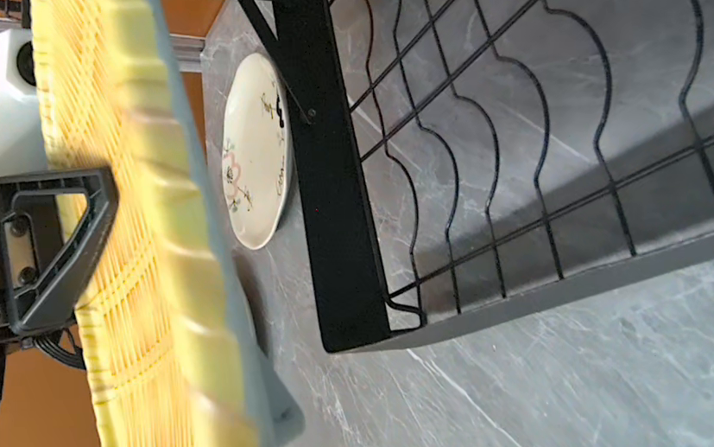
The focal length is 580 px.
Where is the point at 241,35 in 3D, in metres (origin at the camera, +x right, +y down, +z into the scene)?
(-0.150, -0.224, 0.709)

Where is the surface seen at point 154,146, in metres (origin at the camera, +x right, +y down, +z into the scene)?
(-0.030, -0.010, 0.080)

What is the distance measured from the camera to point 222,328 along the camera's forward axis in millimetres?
77

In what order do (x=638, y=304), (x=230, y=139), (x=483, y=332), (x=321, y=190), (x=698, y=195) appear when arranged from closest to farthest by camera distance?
(x=698, y=195)
(x=638, y=304)
(x=483, y=332)
(x=321, y=190)
(x=230, y=139)

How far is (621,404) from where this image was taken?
290mm

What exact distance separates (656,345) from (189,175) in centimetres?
24.7

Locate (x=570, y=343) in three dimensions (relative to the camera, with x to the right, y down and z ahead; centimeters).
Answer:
(9.9, 5.2, 31.1)

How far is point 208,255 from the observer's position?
0.259 ft

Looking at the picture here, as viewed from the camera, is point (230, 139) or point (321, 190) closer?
point (321, 190)

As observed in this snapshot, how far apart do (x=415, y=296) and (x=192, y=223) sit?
0.345m

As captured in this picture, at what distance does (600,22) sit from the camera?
0.282m

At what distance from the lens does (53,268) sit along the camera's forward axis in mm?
228

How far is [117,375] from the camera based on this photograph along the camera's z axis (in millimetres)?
219

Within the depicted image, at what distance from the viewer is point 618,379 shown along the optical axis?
11.47 inches

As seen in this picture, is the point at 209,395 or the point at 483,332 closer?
the point at 209,395

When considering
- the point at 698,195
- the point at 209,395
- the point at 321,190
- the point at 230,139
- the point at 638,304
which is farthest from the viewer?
the point at 230,139

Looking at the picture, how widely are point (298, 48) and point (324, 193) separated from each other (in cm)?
10.6

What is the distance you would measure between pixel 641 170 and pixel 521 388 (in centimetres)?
13.9

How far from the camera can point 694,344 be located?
0.858 feet

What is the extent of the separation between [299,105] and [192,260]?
0.340 m

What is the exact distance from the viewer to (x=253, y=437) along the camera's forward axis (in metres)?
0.076
